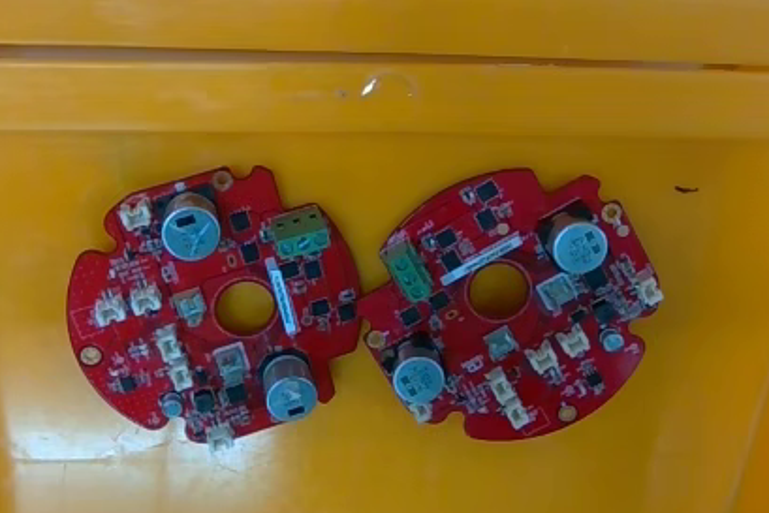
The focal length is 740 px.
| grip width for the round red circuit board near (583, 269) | 0.09 m |
